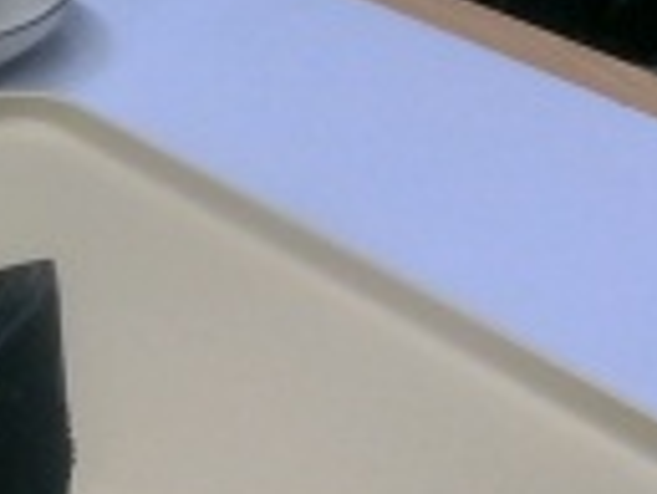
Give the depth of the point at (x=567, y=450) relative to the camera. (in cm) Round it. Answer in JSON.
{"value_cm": 32}

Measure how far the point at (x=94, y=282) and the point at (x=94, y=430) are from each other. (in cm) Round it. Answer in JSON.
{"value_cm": 7}

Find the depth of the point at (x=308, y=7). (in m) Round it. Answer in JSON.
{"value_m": 0.59}

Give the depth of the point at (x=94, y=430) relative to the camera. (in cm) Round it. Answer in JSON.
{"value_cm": 31}

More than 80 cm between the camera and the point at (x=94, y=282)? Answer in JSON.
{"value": false}

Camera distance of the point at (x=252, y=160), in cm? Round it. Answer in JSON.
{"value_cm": 45}

